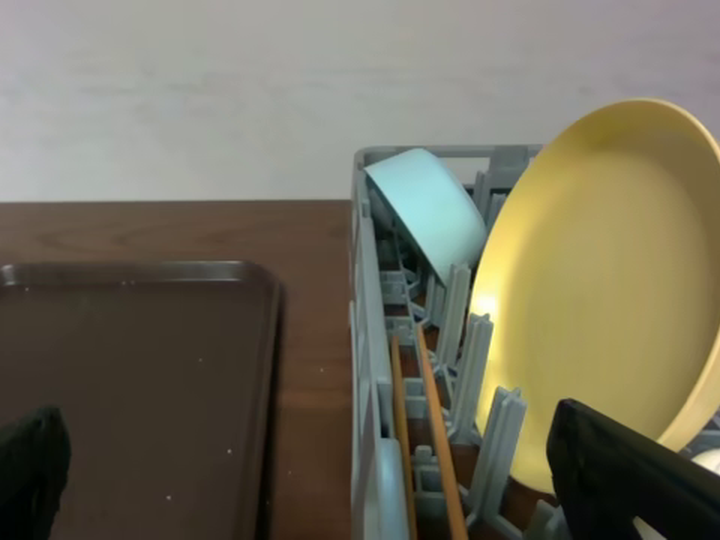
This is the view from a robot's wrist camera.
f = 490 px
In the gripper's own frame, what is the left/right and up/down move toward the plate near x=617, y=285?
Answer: 151mm right and 32mm down
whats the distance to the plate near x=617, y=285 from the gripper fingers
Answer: about 205mm
